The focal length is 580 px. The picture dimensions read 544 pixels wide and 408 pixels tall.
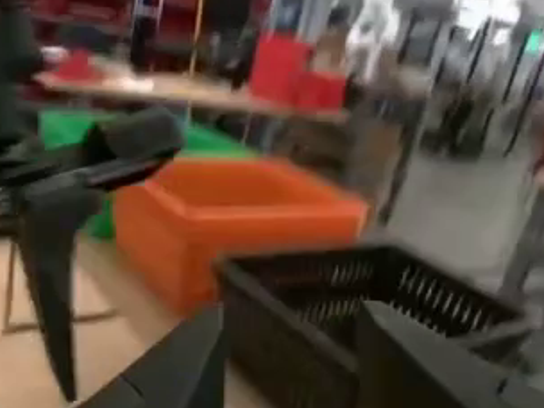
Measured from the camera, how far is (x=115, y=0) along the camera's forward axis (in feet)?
12.69

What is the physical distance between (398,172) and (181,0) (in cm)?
198.5

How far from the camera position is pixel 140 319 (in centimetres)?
32.8

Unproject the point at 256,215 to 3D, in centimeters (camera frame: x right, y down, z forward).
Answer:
(-1.0, 0.7, 34.1)

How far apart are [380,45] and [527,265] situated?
1.64m

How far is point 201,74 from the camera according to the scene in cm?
342.1

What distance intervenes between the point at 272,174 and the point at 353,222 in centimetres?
9.1

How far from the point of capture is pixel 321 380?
26.2cm

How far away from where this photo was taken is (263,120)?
3.28 meters

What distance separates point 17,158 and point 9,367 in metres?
0.33

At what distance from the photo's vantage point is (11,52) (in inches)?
6.61

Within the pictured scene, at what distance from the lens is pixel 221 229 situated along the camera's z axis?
0.33 metres

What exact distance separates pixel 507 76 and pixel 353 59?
198.5cm

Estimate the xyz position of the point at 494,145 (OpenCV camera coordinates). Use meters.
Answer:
(1.855, -0.484, 4.986)

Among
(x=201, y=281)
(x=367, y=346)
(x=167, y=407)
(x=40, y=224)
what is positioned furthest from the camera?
(x=201, y=281)

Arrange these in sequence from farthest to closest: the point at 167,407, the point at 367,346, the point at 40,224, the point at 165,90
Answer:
the point at 165,90, the point at 40,224, the point at 367,346, the point at 167,407

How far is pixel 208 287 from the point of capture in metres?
0.34

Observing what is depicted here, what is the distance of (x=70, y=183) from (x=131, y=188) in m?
0.15

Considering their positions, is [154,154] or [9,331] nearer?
[154,154]

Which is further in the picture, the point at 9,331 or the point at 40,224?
the point at 9,331

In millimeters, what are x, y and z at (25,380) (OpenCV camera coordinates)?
(-204, 146, 458)

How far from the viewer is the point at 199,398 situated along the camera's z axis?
7.2 centimetres
